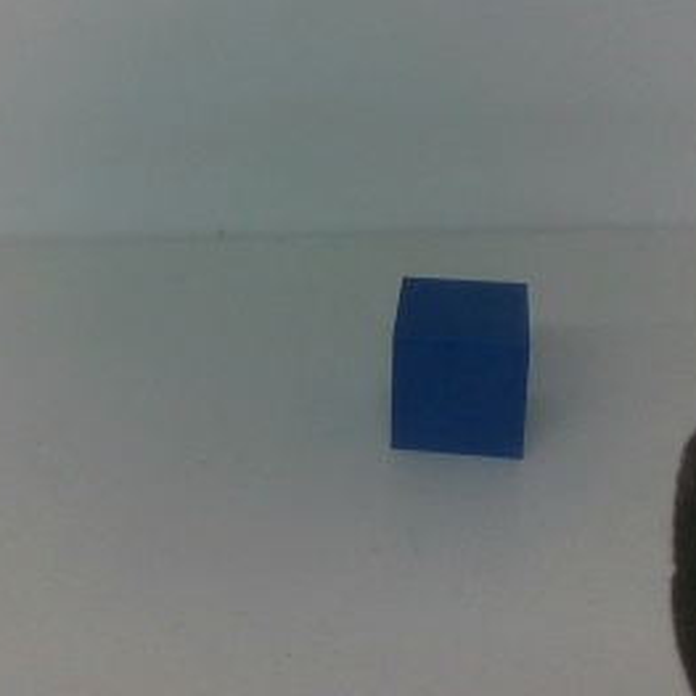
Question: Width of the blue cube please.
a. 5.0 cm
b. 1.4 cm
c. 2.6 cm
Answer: a

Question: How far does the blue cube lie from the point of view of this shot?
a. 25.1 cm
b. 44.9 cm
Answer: b

